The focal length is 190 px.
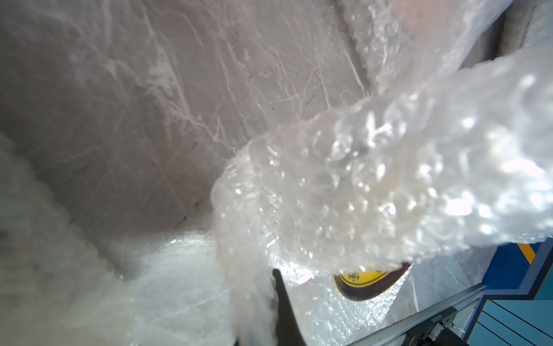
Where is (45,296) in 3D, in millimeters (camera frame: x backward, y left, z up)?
(-66, 77, -41)

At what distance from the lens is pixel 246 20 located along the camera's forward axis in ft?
0.315

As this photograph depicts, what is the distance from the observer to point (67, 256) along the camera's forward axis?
0.071m

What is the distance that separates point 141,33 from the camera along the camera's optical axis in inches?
3.14

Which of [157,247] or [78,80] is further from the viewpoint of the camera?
[157,247]

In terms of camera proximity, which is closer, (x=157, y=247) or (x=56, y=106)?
(x=56, y=106)

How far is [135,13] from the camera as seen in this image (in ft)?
0.254

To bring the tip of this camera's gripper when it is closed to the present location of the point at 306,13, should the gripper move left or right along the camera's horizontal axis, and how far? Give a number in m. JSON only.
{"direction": "right", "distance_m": 0.020}

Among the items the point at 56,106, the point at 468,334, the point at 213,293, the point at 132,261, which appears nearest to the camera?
the point at 56,106

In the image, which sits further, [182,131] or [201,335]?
[201,335]

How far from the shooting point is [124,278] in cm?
10.2

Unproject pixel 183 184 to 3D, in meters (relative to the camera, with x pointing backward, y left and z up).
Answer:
(-0.103, 0.046, -0.007)

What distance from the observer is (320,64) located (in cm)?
12.1

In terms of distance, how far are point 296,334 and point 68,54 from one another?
122 millimetres

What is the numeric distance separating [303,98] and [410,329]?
0.448 metres

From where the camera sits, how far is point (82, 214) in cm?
8.7

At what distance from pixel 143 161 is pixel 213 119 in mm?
38

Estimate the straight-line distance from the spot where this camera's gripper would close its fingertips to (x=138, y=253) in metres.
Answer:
0.070

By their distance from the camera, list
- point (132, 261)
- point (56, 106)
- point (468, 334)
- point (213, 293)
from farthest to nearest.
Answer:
point (468, 334) > point (213, 293) > point (132, 261) > point (56, 106)

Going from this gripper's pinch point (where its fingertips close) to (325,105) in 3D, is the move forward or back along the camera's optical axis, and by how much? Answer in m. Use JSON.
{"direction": "forward", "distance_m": 0.036}

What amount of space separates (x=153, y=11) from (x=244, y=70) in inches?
1.69

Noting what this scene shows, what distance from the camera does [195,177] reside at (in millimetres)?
105

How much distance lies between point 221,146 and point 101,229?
2.64 inches

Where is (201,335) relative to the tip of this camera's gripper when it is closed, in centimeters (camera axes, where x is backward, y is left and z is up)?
(-4.0, 4.8, -5.8)

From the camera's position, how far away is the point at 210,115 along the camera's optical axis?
10.0cm

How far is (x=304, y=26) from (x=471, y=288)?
68.7 centimetres

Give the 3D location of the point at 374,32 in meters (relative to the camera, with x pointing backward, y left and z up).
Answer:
(-0.112, -0.061, 0.075)
